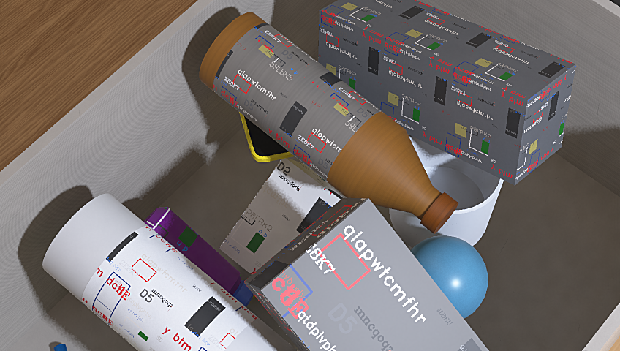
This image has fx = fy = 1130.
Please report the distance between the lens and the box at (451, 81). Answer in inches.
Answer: 33
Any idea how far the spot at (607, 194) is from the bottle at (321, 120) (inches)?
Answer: 14
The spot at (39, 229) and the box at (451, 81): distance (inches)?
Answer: 13
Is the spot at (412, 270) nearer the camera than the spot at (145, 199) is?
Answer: Yes
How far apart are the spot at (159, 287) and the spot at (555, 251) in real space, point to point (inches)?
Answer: 15
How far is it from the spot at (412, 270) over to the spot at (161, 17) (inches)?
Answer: 54
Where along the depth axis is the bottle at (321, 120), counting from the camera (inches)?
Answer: 33
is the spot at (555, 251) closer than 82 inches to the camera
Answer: Yes
